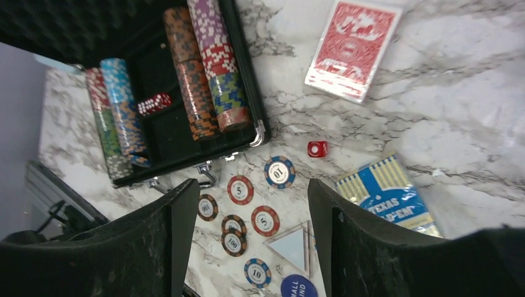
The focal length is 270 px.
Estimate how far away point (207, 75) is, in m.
0.311
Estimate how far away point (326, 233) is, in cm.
10.7
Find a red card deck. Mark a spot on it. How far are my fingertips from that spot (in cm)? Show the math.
Where the fingertips would meet: pixel (254, 184), depth ≈ 14.9 cm
Red card deck: pixel (361, 24), depth ≈ 25.2 cm
Ahead = object depth - fingertip depth = 25.2 - 14.9 = 10.3 cm
Right of the fingertips ≈ 9.8 cm
Down from the fingertips ≈ -13.8 cm
Total distance = sqrt(ahead^2 + right^2 + down^2) = sqrt(10.3^2 + 9.8^2 + (-13.8)^2) = 19.8 cm
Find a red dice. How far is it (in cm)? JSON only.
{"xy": [317, 146], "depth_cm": 28.6}
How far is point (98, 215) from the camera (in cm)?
53.3
